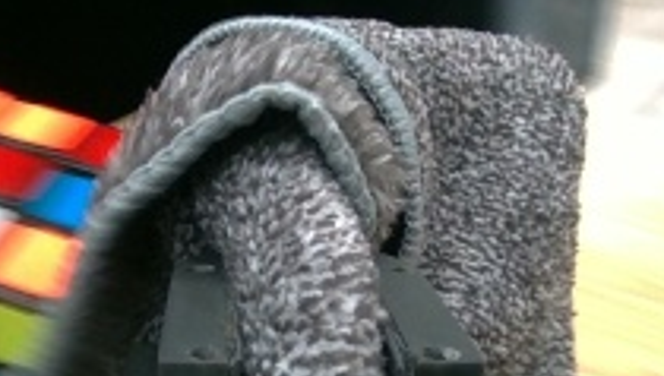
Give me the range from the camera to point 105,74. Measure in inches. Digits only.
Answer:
45
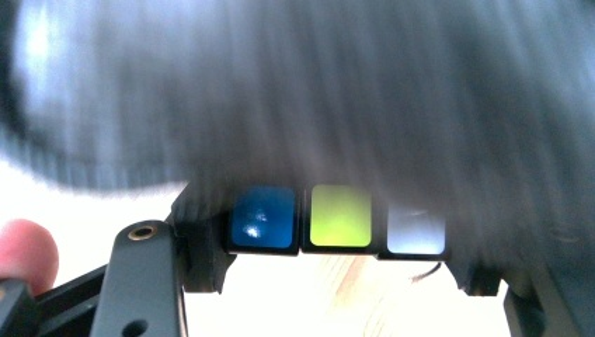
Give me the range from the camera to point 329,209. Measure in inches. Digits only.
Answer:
3
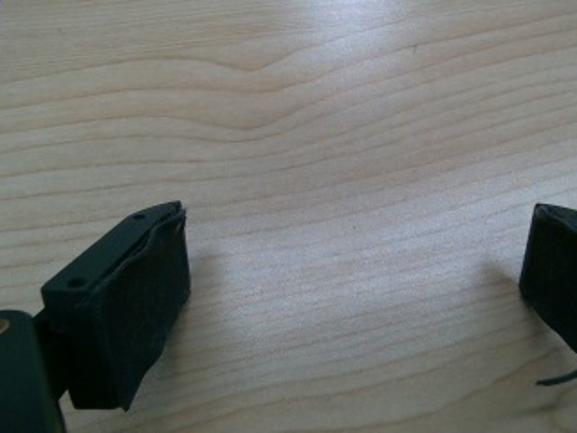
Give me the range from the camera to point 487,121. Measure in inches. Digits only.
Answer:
5
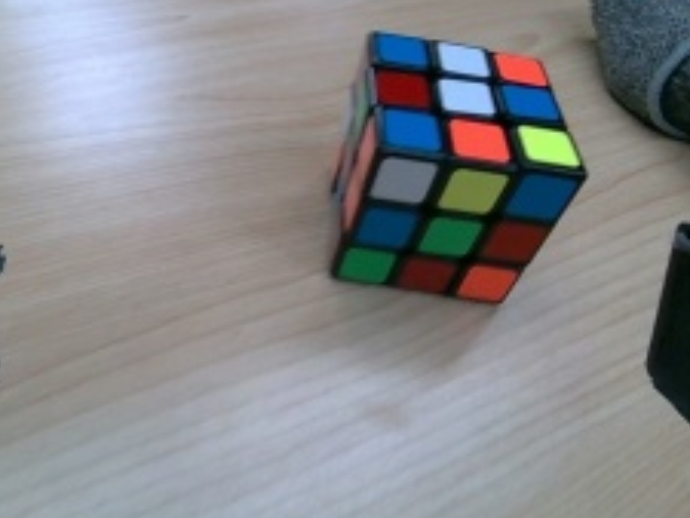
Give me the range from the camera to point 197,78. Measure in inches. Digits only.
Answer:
11
